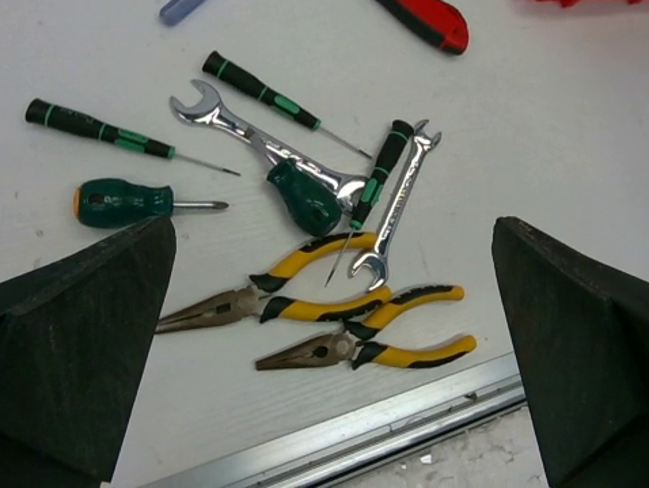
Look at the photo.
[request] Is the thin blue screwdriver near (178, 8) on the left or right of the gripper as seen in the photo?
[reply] left
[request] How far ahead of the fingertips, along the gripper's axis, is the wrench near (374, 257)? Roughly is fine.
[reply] 12 cm
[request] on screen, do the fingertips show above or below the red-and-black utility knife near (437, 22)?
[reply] below
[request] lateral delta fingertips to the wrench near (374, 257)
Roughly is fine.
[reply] right 2 cm
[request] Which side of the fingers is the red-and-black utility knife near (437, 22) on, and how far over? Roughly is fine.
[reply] right 8 cm
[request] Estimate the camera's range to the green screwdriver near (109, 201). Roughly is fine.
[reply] 34 cm
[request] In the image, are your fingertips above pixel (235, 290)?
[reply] yes
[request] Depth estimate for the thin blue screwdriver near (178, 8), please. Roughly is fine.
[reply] 41 cm
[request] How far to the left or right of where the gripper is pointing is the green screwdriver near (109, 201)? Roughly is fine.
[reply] left 15 cm
